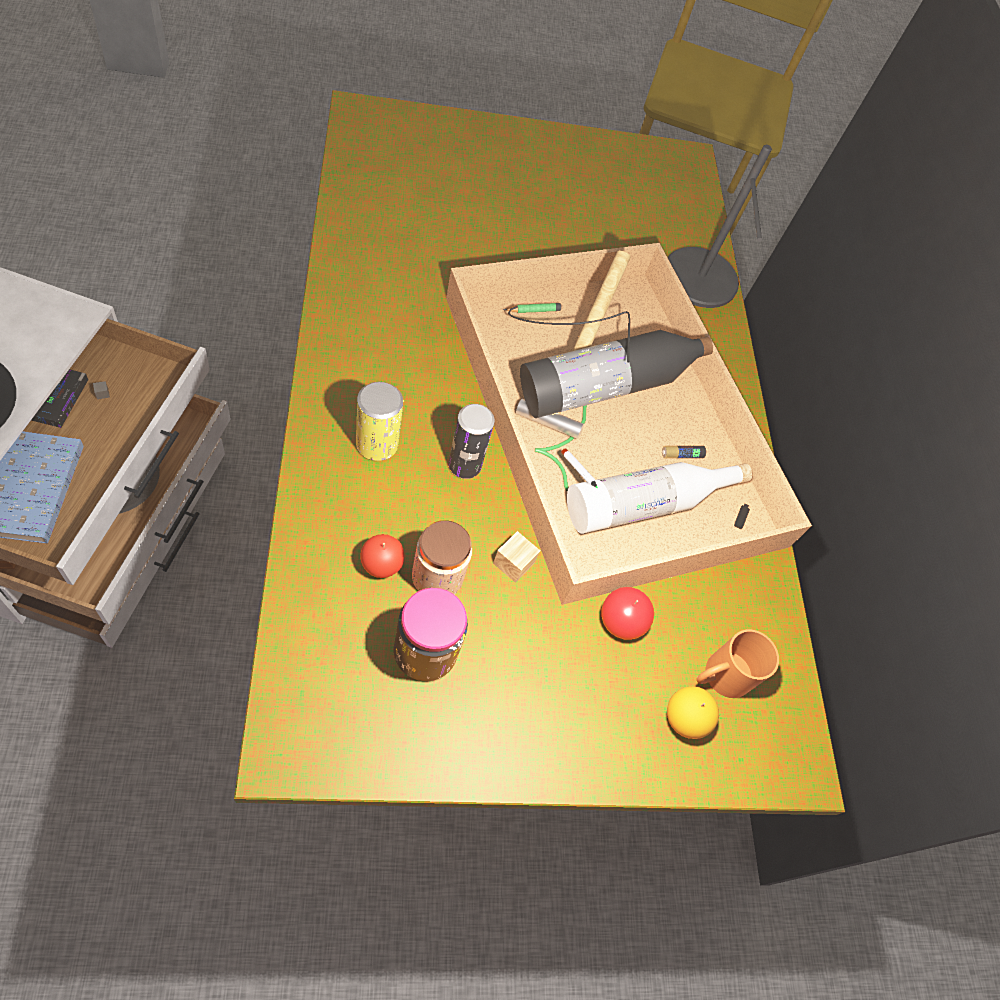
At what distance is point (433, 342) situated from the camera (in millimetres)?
1456

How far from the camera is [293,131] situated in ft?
9.661

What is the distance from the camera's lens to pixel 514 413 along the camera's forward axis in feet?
4.618

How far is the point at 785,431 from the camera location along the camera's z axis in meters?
2.009

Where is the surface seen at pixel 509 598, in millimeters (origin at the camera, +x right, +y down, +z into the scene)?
(14, 144, 1246)

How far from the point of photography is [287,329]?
2.524 m

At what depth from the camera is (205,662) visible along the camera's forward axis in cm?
200.7

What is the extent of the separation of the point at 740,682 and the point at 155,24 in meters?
2.852

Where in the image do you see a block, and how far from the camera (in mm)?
[516,556], 1231 mm

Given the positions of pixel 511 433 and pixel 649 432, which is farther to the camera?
pixel 649 432

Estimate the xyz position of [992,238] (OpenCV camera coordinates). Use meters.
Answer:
(0.788, -0.419, 1.365)

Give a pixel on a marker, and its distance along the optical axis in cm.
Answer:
[579,468], 129.4 cm

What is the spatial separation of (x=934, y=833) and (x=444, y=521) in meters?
0.970

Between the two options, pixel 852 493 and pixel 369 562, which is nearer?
pixel 369 562

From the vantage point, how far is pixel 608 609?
47.51 inches

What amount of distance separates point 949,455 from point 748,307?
948 mm

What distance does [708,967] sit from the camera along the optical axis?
1.864 m

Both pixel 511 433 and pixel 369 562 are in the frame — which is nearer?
pixel 369 562

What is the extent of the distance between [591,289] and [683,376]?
240 mm
